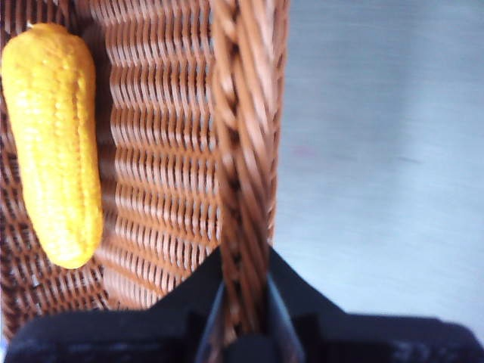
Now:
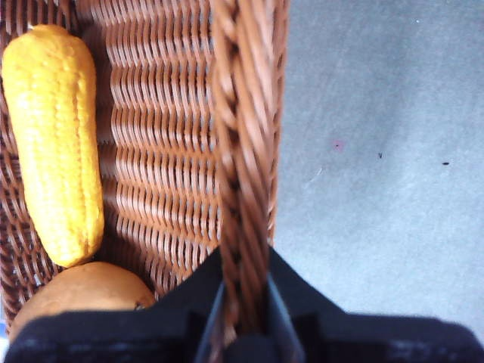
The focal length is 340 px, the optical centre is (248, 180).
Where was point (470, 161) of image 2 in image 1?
[438, 157]
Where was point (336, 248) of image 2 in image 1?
[316, 253]
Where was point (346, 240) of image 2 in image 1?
[325, 245]
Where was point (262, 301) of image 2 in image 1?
on the gripper
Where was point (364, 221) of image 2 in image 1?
[341, 224]
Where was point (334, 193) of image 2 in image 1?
[308, 199]
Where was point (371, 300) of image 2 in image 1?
[356, 303]
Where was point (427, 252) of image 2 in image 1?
[406, 252]
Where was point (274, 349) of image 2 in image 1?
on the gripper
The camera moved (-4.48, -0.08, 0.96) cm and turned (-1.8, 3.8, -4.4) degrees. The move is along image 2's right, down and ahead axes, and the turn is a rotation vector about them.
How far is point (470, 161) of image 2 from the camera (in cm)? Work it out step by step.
Match in image 1: (438, 157)
Lens distortion: small
With the camera's turn undone = (438, 157) rotated by (1.8, -3.8, 4.4) degrees = (411, 161)
Shift in x = 411 - 470 = -59 px
Pixels from centre = 411 - 248 = 163 px
Depth = (focal length * move right - pixels from centre * move ahead) / shift = (340 * (-4.48) - 163 * 0.96) / (-59) = (-1523.2 - 156.48) / (-59) = -1679.68 / (-59) = 28.5 cm
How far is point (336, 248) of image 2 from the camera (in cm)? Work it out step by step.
Match in image 1: (316, 253)
Lens distortion: small
With the camera's turn undone = (316, 253) rotated by (1.8, -3.8, 4.4) degrees = (287, 245)
Shift in x = 287 - 336 = -49 px
Pixels from centre = 287 - 248 = 39 px
Depth = (focal length * move right - pixels from centre * move ahead) / shift = (340 * (-4.48) - 39 * 0.96) / (-49) = (-1523.2 - 37.44) / (-49) = -1560.64 / (-49) = 31.8 cm
